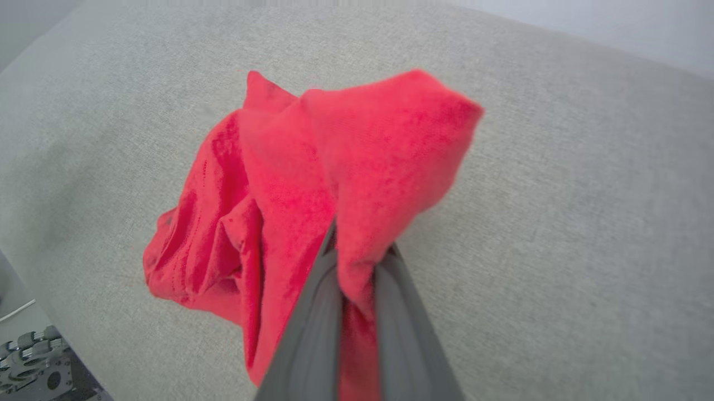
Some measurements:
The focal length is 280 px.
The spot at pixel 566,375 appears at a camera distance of 150 millimeters.
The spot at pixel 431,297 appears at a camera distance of 174 millimeters.
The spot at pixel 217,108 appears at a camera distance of 262 millimeters.
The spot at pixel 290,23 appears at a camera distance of 315 millimeters.
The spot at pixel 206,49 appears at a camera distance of 307 millimeters.
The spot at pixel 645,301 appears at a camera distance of 159 millimeters.
